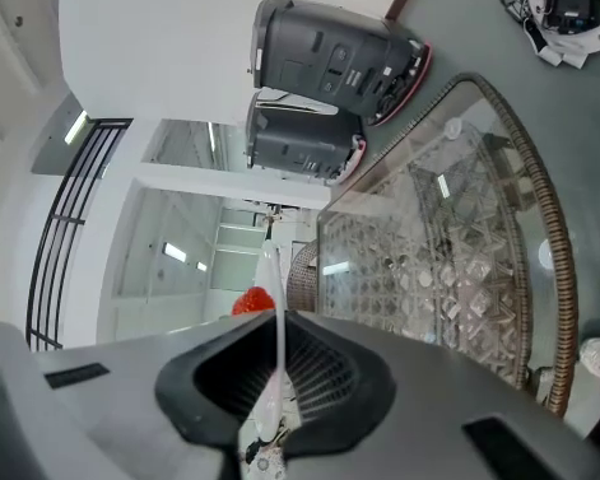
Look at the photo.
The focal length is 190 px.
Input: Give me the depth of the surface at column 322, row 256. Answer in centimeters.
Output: ~64.0 cm
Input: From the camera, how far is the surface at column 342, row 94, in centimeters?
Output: ~100.9 cm
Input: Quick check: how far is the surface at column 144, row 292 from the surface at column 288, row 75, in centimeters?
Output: ~324.5 cm
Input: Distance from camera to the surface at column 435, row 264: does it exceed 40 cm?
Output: no
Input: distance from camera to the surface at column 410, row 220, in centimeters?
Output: ~30.4 cm
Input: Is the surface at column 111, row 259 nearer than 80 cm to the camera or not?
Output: no
